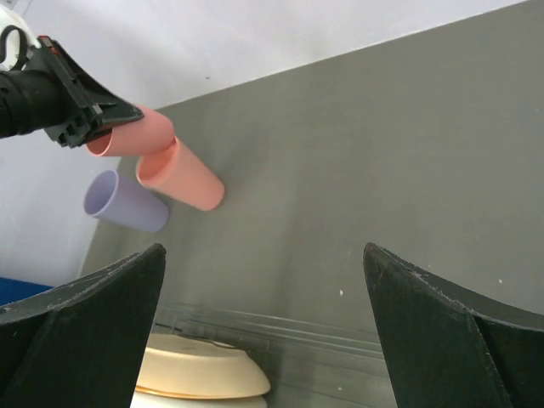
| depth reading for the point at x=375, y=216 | 42.9 centimetres. |
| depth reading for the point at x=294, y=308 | 43.6 centimetres. |
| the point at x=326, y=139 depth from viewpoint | 51.6 centimetres. |
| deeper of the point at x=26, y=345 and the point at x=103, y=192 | The point at x=103, y=192. |
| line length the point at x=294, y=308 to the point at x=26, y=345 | 39.4 centimetres. |
